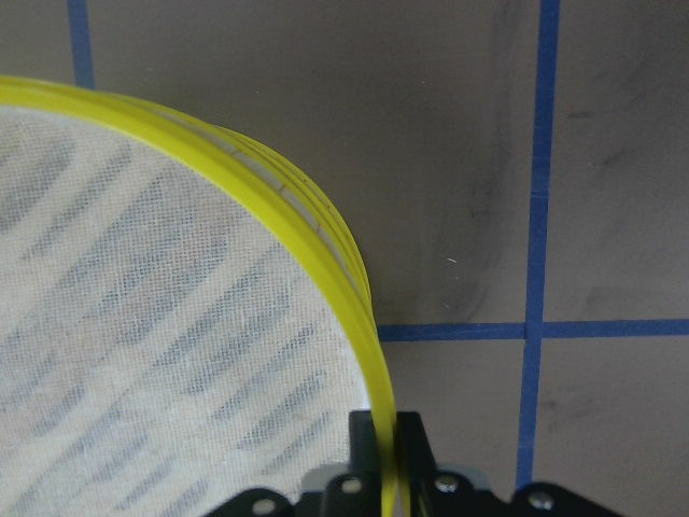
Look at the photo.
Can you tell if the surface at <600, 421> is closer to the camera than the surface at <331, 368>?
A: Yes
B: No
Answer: B
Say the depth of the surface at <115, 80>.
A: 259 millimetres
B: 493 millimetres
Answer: A
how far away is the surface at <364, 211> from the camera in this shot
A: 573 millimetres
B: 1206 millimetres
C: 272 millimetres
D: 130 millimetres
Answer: C
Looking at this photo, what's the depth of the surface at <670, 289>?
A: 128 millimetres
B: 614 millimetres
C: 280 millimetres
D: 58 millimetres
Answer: C
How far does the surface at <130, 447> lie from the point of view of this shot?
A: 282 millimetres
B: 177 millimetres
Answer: B
